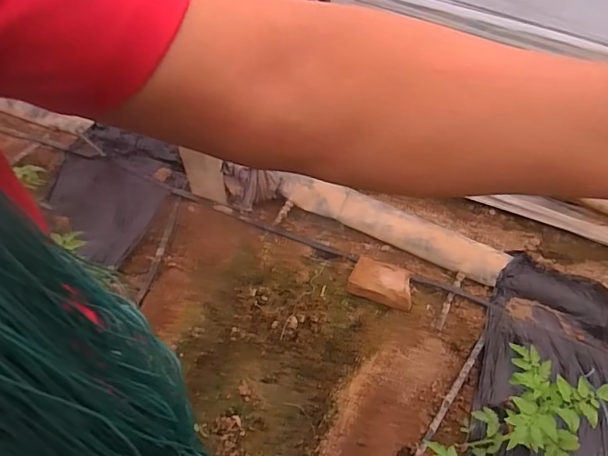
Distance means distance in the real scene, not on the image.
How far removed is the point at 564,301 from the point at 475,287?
257 mm

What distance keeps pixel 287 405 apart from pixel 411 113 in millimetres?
1239

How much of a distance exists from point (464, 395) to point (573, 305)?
416 mm

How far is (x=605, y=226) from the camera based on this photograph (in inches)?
53.58

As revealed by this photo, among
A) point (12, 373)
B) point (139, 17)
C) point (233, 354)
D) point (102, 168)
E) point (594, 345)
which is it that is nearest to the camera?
point (139, 17)

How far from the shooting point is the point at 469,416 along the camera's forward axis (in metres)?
1.155

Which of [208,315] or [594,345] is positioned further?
[208,315]

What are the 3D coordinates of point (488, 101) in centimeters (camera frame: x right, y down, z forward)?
(9.0, -6.1, 22.8)

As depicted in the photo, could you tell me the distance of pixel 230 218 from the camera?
5.255ft

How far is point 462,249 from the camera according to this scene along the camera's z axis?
138.8 centimetres

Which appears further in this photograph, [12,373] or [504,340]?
[504,340]

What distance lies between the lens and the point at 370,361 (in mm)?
1256

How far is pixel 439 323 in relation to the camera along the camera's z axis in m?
1.271

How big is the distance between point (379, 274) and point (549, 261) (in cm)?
54.5

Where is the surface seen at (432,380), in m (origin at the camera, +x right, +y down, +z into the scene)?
(0.340, 0.407, 1.195)

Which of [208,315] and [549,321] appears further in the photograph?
[208,315]

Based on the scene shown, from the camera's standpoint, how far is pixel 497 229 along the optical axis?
1436 millimetres

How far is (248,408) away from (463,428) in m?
0.609

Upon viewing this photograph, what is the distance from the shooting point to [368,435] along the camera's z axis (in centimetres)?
110.4

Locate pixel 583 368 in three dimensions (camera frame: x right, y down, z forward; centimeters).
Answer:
(76.7, 38.4, 116.8)

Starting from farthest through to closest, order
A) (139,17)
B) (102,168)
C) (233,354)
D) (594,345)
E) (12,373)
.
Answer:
(102,168) > (233,354) > (594,345) > (12,373) > (139,17)

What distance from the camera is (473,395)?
1194mm

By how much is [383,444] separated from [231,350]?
0.552 metres
